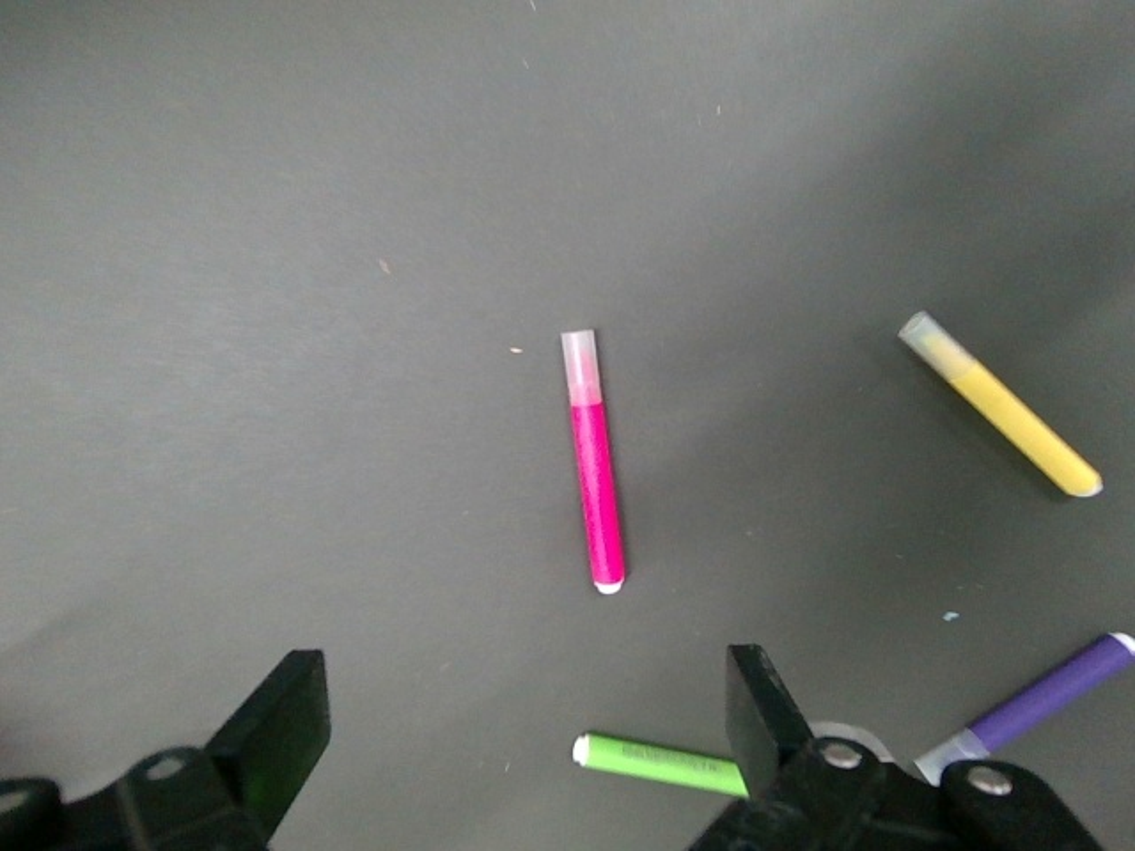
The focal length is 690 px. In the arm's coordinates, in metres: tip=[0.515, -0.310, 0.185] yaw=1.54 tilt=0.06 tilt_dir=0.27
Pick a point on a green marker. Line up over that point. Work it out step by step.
Green marker: pixel (667, 765)
Spot straight below the gripper: (546, 501)
Offset right in the image ≈ 0.062 m
Offset up in the image ≈ -0.146 m
Image right, in the arm's axes = (cos(yaw), sin(yaw)) = (cos(1.54), sin(1.54)) = (0.031, 1.000)
Image up, in the arm's axes = (-sin(yaw), cos(yaw)) = (-1.000, 0.031)
Move = offset right × image right + offset up × image up = 0.062 × (0.031, 1.000) + (-0.146) × (-1.000, 0.031) = (0.148, 0.057) m
Target = tip + move = (0.515, -0.310) + (0.148, 0.057) = (0.663, -0.253) m
Length of the move = √(0.148² + 0.057²) = 0.159 m
Already lined up (within 0.02 m)? 0.159 ≥ 0.02, so no
